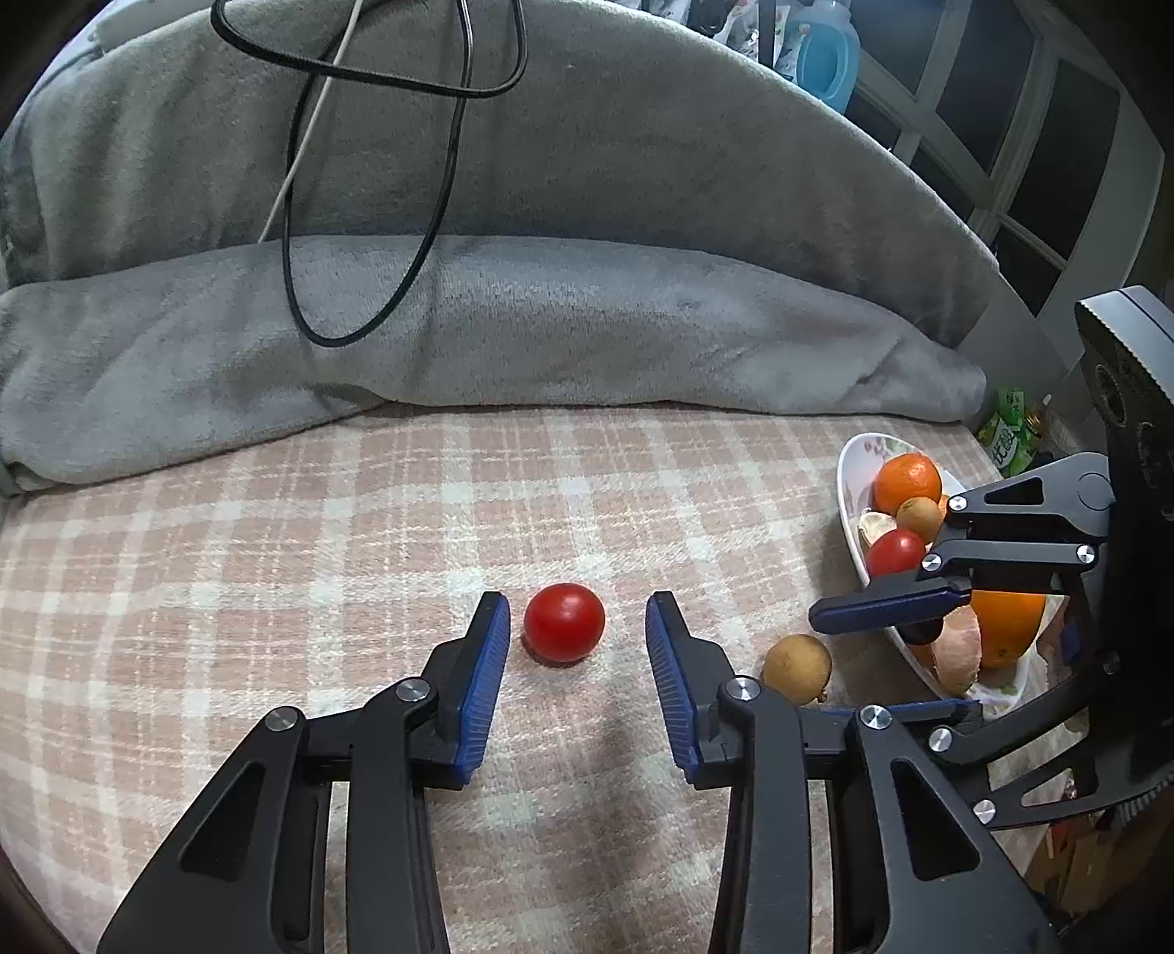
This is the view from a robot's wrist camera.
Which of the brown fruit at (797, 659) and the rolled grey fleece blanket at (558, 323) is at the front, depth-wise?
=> The brown fruit.
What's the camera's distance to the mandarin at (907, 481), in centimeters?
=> 19 cm.
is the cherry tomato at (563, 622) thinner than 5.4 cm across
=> Yes.
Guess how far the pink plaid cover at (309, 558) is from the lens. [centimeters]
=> 14 cm.
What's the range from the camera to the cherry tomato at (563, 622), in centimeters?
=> 13 cm.
